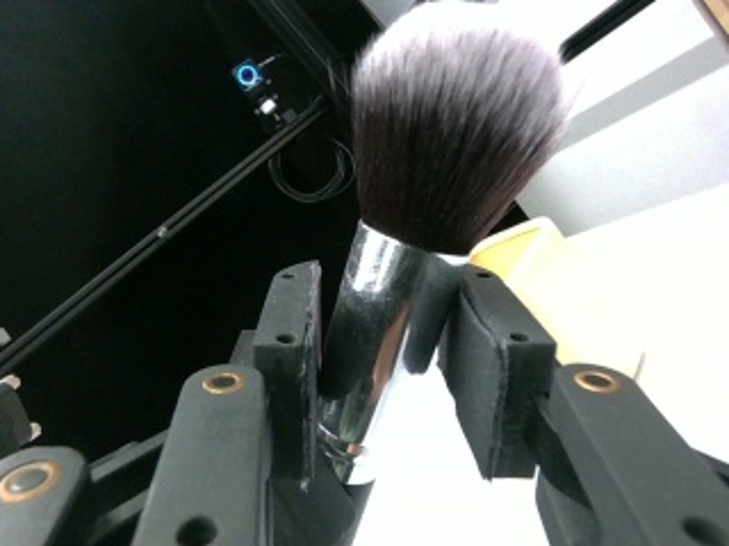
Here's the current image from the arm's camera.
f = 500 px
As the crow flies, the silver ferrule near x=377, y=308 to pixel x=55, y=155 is 117.8 cm.
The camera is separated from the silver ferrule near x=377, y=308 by 8.4 cm.
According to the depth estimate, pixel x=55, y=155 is 102.3 cm from the camera.
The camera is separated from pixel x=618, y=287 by 40.2 cm.
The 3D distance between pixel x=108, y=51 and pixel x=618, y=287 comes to 115.7 cm.
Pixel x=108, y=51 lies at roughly 108.5 cm from the camera.
